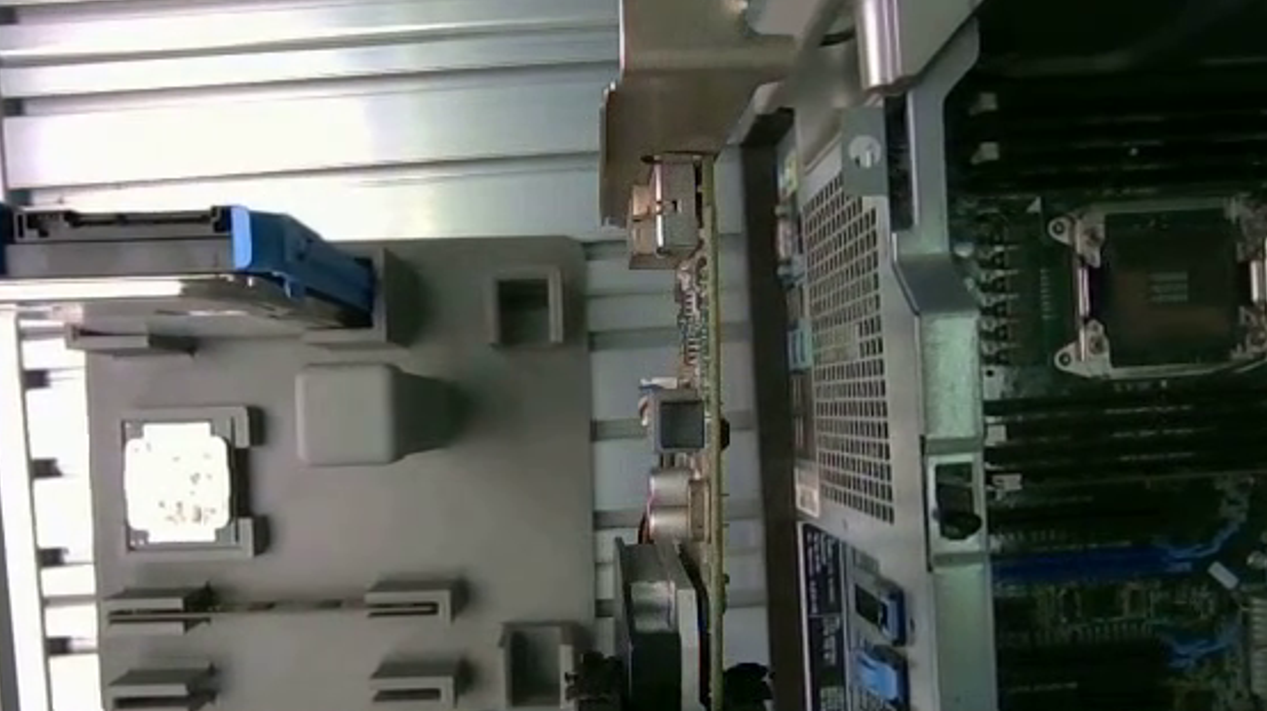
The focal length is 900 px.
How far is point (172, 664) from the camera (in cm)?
39.2
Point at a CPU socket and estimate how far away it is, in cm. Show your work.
Position in the image: (1165, 268)
Edge pixels: (1076, 293), (1266, 283)
Span in pixels = sqrt((1266 - 1076)^2 + (293 - 283)^2) = 190 px
Real span: about 8.2 cm
Depth = focal length * real span / span in pixels = 900 * 8.2 / 190 = 38.8 cm
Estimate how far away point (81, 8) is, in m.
0.396
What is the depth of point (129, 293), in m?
0.245
